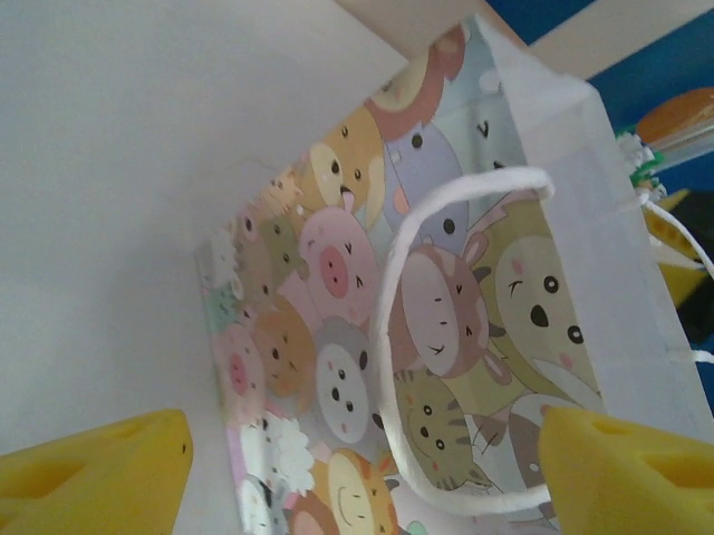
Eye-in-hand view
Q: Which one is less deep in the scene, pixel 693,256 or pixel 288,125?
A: pixel 693,256
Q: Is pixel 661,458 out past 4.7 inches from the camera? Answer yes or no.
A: no
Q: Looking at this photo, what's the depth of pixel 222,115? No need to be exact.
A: 16 inches
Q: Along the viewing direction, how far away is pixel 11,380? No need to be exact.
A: 10 inches
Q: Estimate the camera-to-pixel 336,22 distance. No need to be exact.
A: 22 inches
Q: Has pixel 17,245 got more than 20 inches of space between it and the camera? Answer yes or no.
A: no
